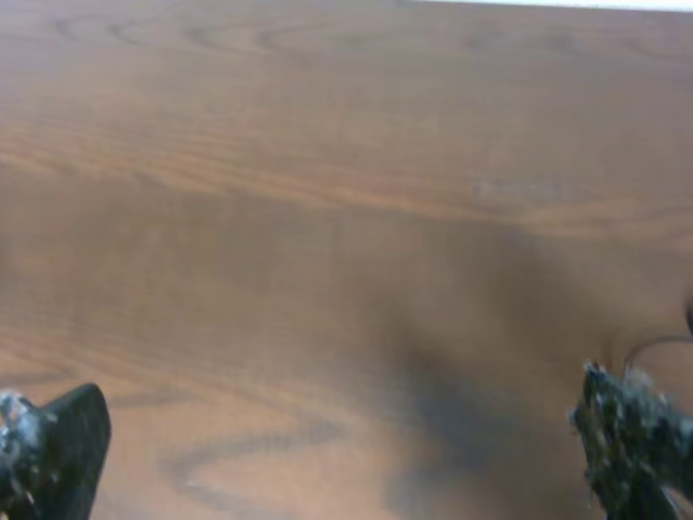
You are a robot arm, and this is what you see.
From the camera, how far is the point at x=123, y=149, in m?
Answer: 0.447 metres
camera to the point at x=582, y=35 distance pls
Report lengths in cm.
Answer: 52.4 centimetres
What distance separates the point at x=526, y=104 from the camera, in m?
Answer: 0.462 metres
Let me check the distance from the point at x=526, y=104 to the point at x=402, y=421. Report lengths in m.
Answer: 0.332 metres
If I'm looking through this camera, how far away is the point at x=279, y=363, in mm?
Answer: 325 millimetres
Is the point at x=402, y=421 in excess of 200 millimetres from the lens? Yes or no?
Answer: Yes
